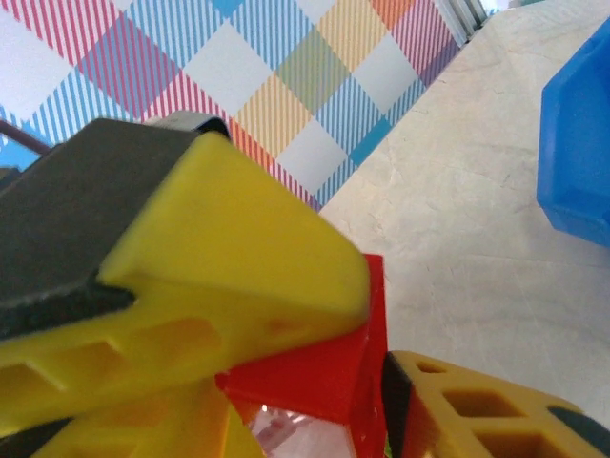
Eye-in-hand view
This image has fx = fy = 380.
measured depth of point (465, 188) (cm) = 36.2
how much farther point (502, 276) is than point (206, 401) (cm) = 20.8
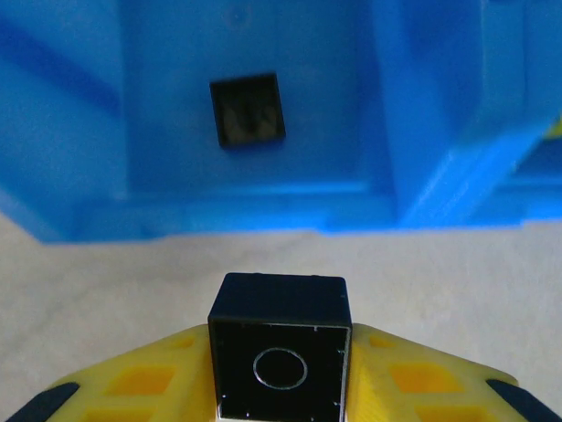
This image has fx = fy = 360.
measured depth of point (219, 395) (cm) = 8.5
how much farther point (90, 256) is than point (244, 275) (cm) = 9.8
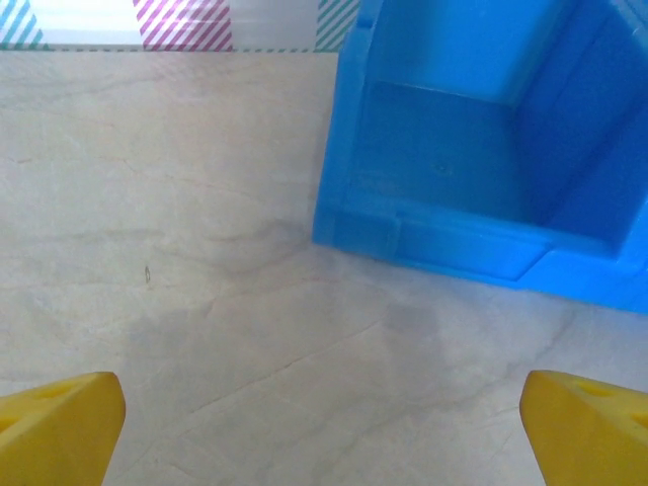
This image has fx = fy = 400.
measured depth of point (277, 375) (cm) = 19.1
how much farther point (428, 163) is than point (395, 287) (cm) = 6.9
